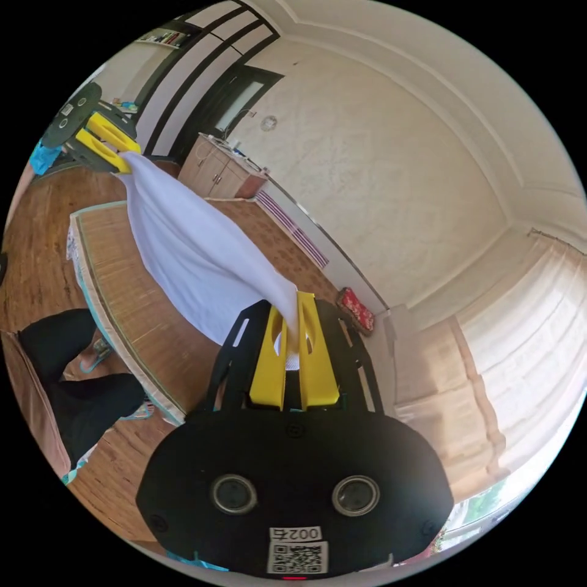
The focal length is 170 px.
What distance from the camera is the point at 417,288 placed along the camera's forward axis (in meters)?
1.923

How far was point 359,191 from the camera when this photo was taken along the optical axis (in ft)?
5.507

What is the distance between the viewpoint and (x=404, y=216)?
1.610 metres

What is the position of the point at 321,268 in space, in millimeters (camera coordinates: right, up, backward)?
(347, 392, -2229)

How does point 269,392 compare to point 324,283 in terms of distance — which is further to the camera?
point 324,283

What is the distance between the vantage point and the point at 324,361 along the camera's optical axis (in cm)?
7.4

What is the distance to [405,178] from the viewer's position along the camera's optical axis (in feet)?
4.620

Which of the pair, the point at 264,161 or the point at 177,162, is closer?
the point at 264,161

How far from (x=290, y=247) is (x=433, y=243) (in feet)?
5.771

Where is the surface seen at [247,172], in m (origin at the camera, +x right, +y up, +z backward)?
(-0.543, 1.428, -1.608)

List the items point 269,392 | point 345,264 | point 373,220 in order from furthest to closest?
point 345,264
point 373,220
point 269,392

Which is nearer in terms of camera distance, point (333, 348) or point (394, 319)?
point (333, 348)

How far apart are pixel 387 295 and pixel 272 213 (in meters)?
1.874

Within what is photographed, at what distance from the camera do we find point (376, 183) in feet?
5.131

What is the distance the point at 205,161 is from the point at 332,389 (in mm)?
2733

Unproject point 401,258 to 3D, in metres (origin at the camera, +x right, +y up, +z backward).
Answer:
(1.304, 0.476, -1.841)

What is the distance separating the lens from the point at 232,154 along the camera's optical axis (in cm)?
162.2

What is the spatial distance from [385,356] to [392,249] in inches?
48.45

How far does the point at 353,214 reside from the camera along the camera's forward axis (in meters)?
1.823

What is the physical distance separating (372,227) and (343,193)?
0.522m

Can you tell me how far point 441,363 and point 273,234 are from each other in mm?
2073

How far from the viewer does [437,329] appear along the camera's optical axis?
1292 mm

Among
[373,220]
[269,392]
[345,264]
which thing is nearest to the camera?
[269,392]
